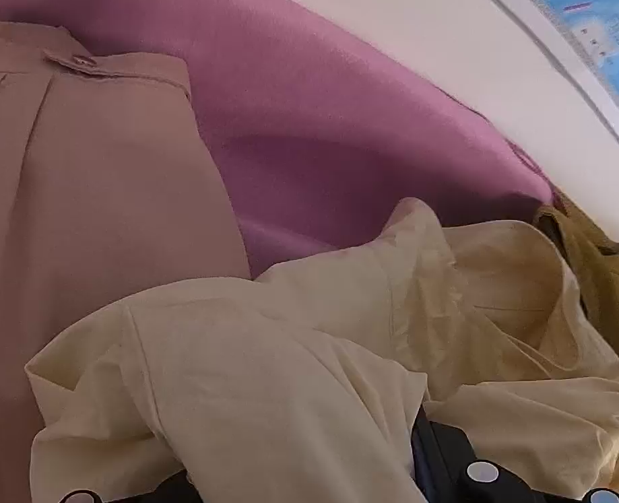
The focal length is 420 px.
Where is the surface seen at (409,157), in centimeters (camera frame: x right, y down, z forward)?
(6.3, -6.2, 26.0)

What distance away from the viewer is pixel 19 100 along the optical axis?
136mm

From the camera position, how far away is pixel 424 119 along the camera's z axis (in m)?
0.240

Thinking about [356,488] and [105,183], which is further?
[105,183]

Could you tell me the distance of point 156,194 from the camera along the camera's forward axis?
162 millimetres

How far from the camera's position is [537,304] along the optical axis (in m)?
0.234

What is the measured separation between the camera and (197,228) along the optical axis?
0.553 feet

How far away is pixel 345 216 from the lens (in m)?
0.288

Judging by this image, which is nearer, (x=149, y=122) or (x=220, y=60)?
(x=149, y=122)

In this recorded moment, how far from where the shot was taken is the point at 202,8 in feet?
0.602

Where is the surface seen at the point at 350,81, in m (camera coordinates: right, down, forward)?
(0.022, -0.097, 0.222)

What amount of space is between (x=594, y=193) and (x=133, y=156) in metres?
0.345

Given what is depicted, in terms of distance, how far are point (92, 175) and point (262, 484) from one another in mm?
128

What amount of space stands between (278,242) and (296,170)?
71 mm

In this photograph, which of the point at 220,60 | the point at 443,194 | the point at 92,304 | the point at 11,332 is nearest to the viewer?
the point at 11,332

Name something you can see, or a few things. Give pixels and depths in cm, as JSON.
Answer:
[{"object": "pink flowered bedsheet", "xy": [340, 114], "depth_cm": 23.7}]

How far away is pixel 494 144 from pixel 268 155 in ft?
0.493

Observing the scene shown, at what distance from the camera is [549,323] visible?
22.9cm
